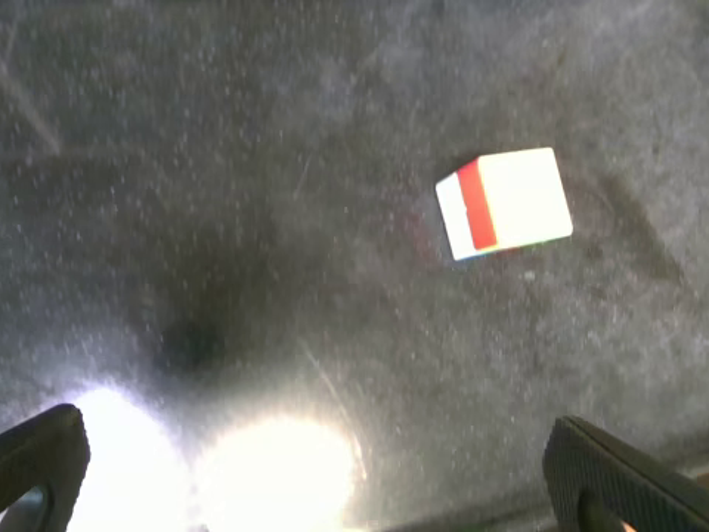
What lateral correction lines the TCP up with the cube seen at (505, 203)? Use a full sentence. Measured sideways from the fingers, the position of the cube seen at (505, 203) is 0.103 m right.
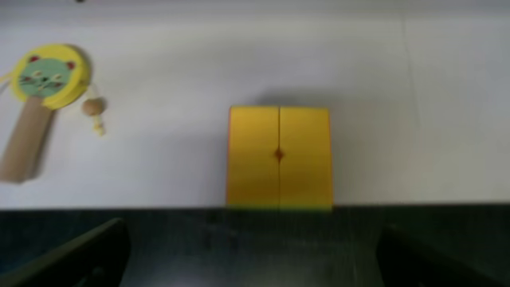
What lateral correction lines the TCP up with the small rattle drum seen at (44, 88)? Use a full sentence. Measured sideways from the fingers, the position of the small rattle drum seen at (44, 88) is 0.153 m left.
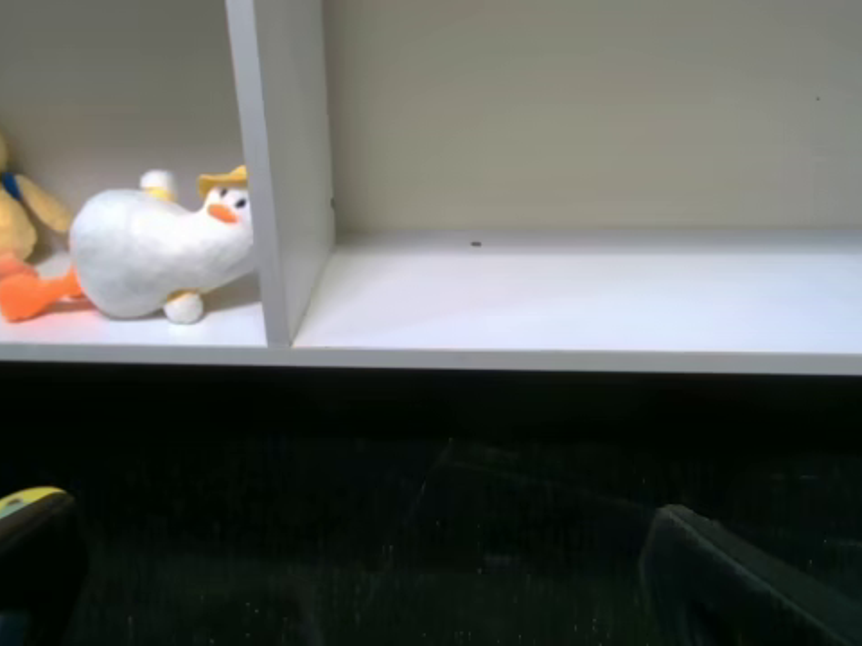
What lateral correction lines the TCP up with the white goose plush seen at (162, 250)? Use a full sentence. Measured sideways from the fingers, the position of the white goose plush seen at (162, 250) is 0.118 m left.
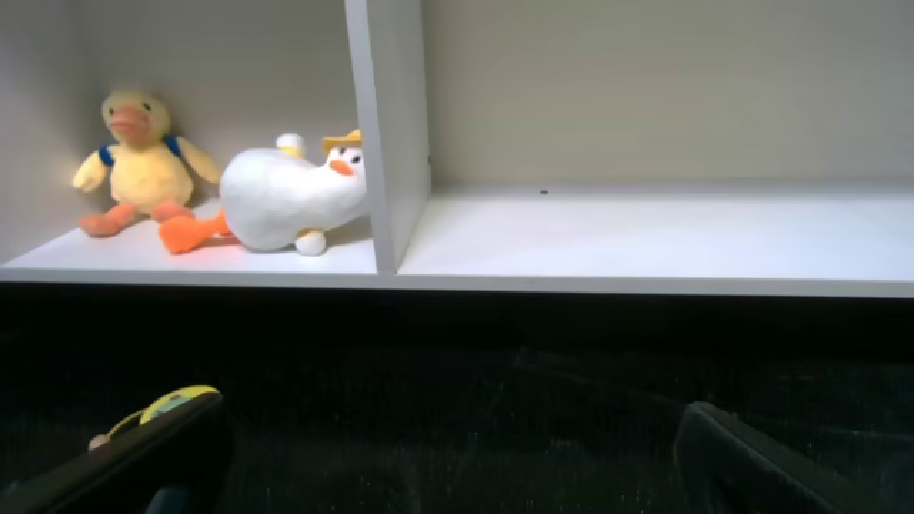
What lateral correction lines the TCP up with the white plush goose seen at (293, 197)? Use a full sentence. Measured sideways from the fingers, the position of the white plush goose seen at (293, 197) is 0.117 m left.
